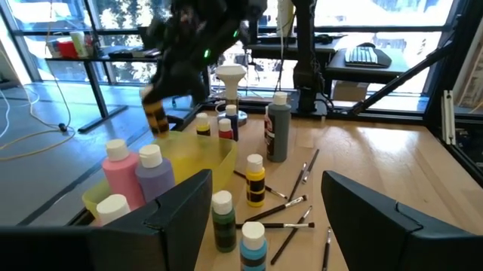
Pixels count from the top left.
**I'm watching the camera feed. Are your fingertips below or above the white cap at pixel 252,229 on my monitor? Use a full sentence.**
The fingertips appear above the white cap at pixel 252,229 in the shot.

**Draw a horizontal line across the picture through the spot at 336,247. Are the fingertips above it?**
Yes.

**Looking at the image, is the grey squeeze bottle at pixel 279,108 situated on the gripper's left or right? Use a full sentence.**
In this image, the grey squeeze bottle at pixel 279,108 sits on the gripper's right.

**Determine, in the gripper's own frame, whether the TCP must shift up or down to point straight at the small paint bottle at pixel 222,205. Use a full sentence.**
To aim directly at the small paint bottle at pixel 222,205, the end effector must shift, in its own frame, down.

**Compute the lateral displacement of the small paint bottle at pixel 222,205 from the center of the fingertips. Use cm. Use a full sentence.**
The lateral offset of the small paint bottle at pixel 222,205 from the gripper fingertips is 4.0 centimeters left.

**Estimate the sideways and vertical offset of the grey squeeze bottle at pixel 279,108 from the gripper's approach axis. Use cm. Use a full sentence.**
The in-plane displacement from the gripper axis to the grey squeeze bottle at pixel 279,108 amounts to 6.4 centimeters right and 6.4 centimeters down.

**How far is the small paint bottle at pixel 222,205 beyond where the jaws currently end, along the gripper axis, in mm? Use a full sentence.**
In the gripper's forward direction, the gap from the tips to the small paint bottle at pixel 222,205 measures 182 millimeters.

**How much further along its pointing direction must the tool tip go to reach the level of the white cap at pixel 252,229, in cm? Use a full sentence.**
The axial distance from the jaws to the white cap at pixel 252,229 is 13.7 centimeters.

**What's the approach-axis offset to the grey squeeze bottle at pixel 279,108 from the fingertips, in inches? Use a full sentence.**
The approach-axis offset between the TCP and the grey squeeze bottle at pixel 279,108 is 16.3 inches.

